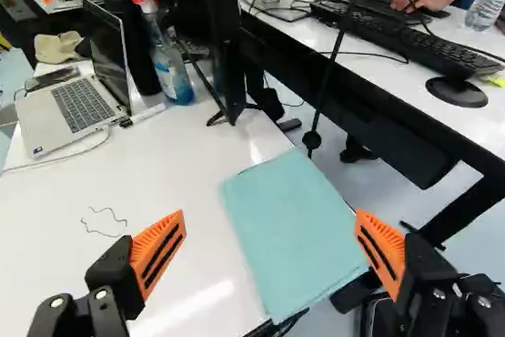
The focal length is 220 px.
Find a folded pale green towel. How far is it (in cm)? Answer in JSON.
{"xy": [294, 232], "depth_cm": 34.3}
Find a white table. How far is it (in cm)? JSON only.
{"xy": [181, 185], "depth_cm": 42.0}
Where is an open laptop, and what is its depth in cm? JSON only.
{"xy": [75, 108], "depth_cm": 56.7}
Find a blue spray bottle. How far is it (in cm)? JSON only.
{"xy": [170, 61], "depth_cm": 52.5}
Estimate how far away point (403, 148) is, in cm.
40.8
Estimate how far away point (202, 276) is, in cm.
31.0
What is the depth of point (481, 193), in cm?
42.2
